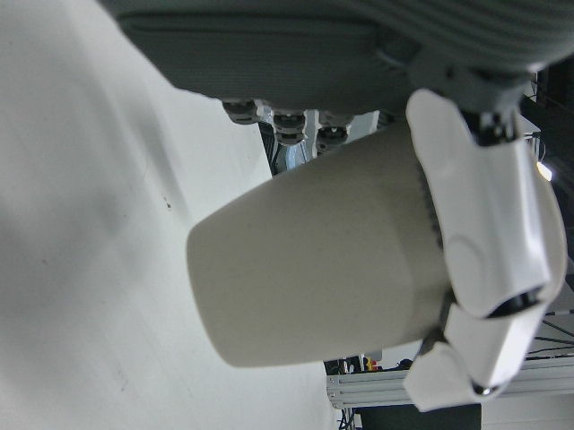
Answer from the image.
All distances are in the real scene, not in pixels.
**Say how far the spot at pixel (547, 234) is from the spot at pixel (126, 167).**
21.4 centimeters

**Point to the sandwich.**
can't see any sandwich

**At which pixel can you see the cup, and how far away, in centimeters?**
(332, 259), 11.1 centimeters

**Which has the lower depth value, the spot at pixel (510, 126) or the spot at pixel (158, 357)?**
the spot at pixel (510, 126)

